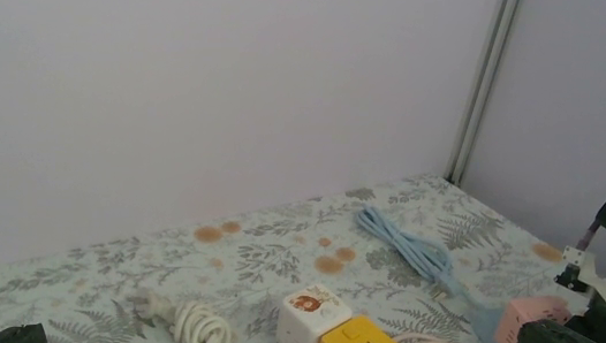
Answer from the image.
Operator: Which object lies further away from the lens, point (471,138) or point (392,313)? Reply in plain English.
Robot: Point (471,138) is the more distant one.
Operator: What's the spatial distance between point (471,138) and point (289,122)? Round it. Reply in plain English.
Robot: That's roughly 42 cm.
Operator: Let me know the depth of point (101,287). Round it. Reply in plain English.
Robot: Maybe 60 cm.
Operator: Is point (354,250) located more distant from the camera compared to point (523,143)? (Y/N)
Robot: N
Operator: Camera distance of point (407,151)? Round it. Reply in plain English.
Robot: It's about 94 cm away.
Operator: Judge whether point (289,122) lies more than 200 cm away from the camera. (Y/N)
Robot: N
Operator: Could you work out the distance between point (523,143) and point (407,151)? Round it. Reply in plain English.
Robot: Close to 20 cm.
